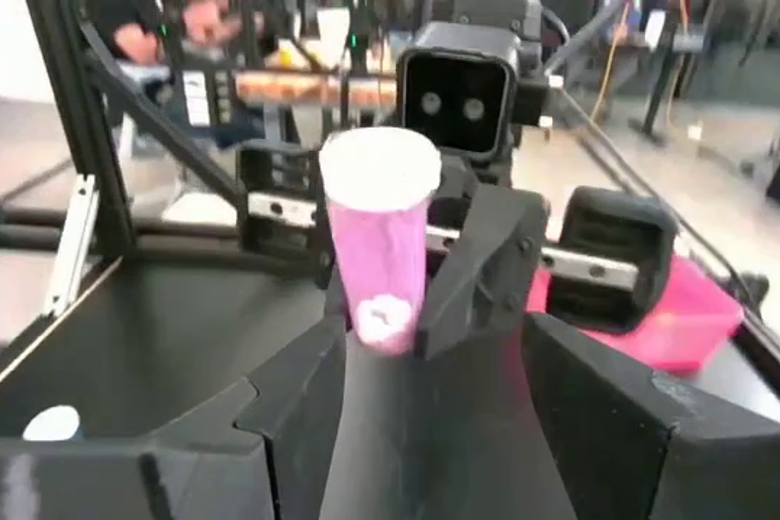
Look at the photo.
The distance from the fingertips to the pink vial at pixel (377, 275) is 2.2 cm.
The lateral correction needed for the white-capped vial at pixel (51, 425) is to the left.
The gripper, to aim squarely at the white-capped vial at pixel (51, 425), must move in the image down.
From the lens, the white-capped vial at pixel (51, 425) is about 29.5 cm away.
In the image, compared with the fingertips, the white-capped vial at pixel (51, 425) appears lower.
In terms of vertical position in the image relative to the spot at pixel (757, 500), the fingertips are further up.
